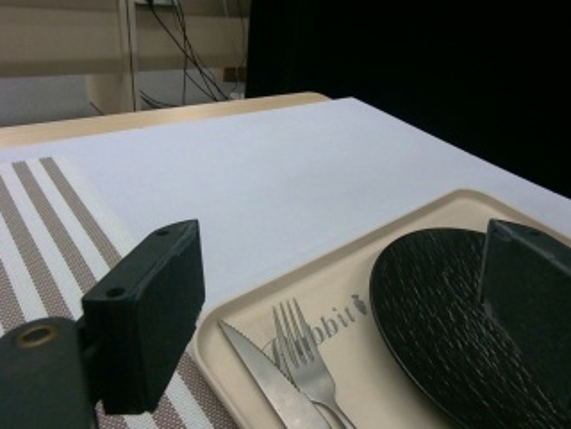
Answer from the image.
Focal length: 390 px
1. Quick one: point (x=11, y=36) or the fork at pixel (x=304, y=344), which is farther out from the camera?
point (x=11, y=36)
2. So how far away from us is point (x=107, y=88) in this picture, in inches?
approximately 65.9in
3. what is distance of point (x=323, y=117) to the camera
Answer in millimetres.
approximately 621mm
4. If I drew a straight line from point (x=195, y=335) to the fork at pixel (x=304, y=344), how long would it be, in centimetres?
approximately 7.0cm
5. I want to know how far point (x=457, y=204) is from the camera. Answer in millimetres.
approximately 435mm
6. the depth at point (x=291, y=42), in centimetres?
approximately 127.6cm
